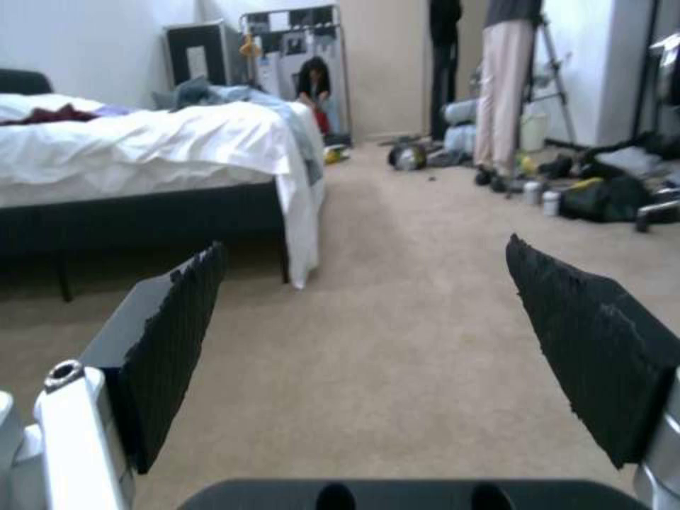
Estimate the camera's range to the point at 81,203. (Unit: metres)
1.40
Could you check if the point at 326,196 is closer to the camera than 1.1 meters? Write 1 for yes and 0 for no.
0
What's the straight distance from the point at 2,165 over to the point at 326,196 (metres)?
1.83
Which of the point at 356,59 and the point at 2,165 is the camera farther from?
point at 356,59
Of the two, the point at 20,105 and the point at 613,118, which one is farther back?
point at 613,118
